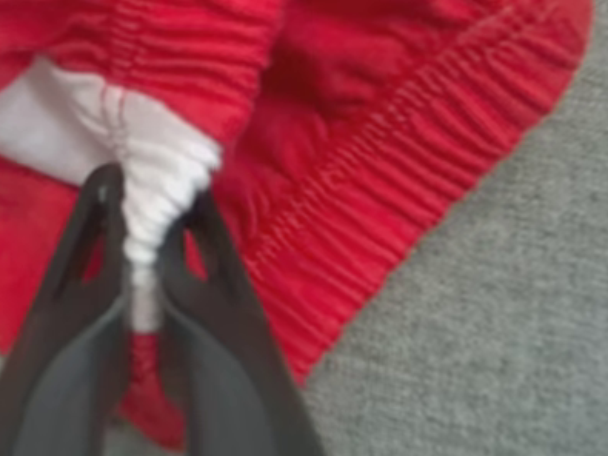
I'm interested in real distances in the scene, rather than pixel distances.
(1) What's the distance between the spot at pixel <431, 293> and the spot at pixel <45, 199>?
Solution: Roughly 5.5 cm in a straight line.
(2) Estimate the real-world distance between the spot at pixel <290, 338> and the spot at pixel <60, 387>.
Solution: About 4.4 cm apart.
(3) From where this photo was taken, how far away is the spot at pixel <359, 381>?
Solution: I'd say 10.9 cm.
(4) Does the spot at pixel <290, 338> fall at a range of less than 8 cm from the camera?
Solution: no
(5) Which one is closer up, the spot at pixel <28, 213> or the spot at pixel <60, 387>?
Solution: I'd say the spot at pixel <60, 387>.
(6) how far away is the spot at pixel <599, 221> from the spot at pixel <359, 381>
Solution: Roughly 4.2 cm in a straight line.
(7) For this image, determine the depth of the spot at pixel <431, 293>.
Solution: It's roughly 11.3 cm from the lens.
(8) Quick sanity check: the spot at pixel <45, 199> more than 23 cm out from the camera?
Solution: no
